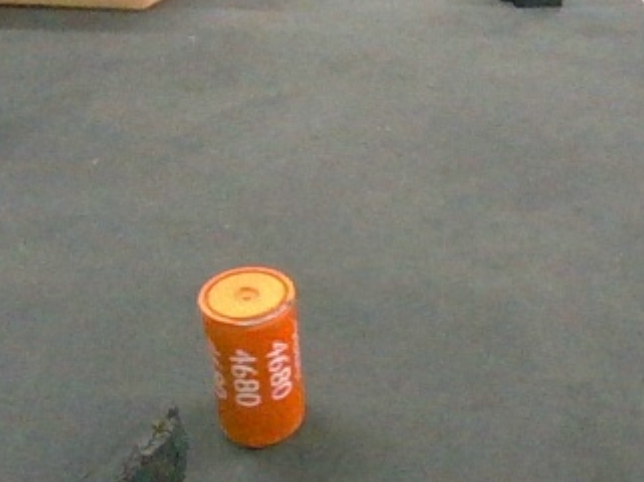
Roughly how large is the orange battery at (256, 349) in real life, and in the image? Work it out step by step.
Physical size ≈ 9.0 cm
Opposite edges: (241, 268), (274, 444)
Apparent size = √((274 - 241)² + (444 - 268)²) = 179 px
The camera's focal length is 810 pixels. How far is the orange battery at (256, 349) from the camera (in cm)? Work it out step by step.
Depth = focal length × physical size / apparent size = 810 × 9.0 / 179 = 40.7 cm
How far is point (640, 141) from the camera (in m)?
0.794
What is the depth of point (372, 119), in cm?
82.5
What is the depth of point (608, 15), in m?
1.225
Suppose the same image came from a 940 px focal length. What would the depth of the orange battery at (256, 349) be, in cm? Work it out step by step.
Depth = focal length × physical size / apparent size = 940 × 9.0 / 179 = 47.3 cm
